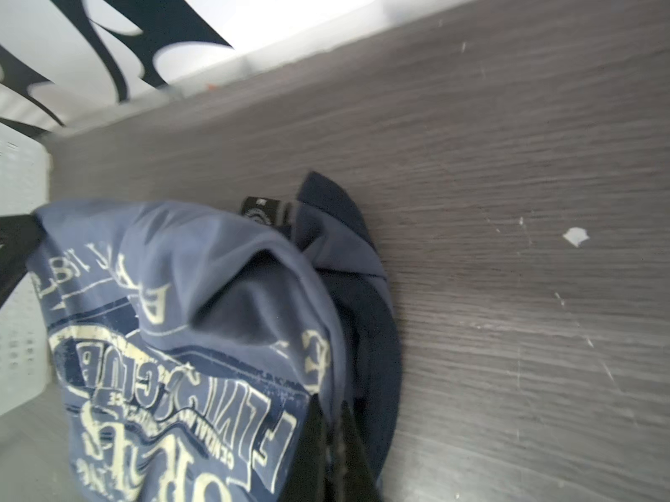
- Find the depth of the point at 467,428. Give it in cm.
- The point at 467,428 sits about 12.9 cm away.
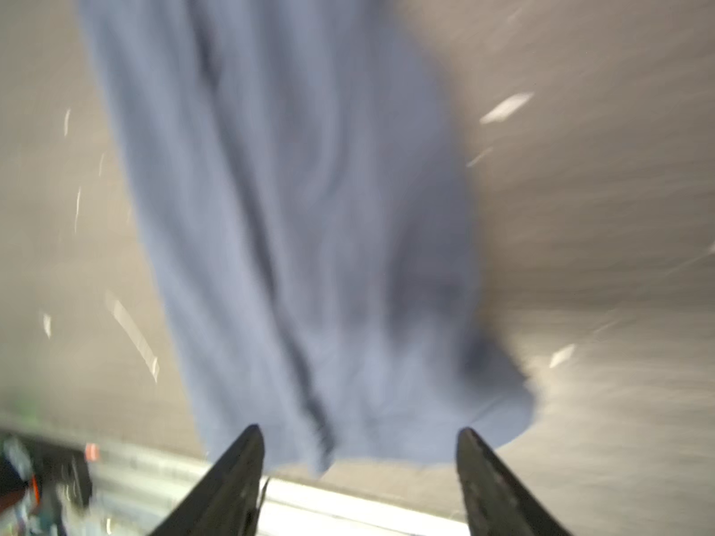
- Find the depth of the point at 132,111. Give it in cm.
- The point at 132,111 sits about 22.1 cm away.
